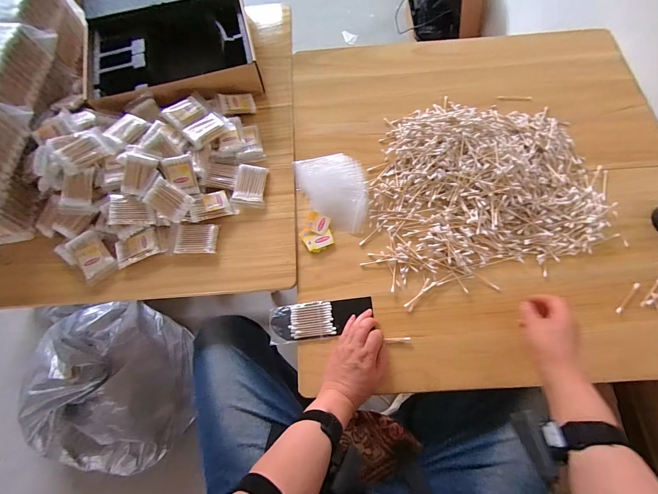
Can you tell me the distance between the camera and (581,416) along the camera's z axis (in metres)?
0.347

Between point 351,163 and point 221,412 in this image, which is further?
point 351,163

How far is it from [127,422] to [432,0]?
6.738 feet

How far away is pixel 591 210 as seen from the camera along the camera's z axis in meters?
0.563

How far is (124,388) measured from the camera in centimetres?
80.1

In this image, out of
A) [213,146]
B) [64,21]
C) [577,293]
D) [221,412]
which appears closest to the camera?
[221,412]

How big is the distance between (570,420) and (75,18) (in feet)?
4.146

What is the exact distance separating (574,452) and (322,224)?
0.464 m

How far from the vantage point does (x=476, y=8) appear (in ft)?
3.960

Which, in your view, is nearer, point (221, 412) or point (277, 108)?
point (221, 412)

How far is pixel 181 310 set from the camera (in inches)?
40.89

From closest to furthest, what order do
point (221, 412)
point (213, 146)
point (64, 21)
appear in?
point (221, 412) < point (213, 146) < point (64, 21)

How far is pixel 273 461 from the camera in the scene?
32.1cm

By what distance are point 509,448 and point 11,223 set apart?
0.962 metres

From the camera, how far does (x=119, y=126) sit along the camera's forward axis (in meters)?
0.617

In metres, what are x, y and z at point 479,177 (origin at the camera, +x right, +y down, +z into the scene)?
(0.285, -0.131, 0.570)

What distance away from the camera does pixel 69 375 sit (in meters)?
0.808

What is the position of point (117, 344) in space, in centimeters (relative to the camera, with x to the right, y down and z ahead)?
(-57.7, 26.6, 82.2)

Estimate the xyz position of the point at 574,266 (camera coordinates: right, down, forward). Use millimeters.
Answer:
(445, 35, 546)

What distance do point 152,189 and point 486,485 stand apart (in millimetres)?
729

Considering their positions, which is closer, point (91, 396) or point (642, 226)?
point (642, 226)

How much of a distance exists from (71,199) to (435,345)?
725 mm

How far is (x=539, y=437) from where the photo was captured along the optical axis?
35.5cm
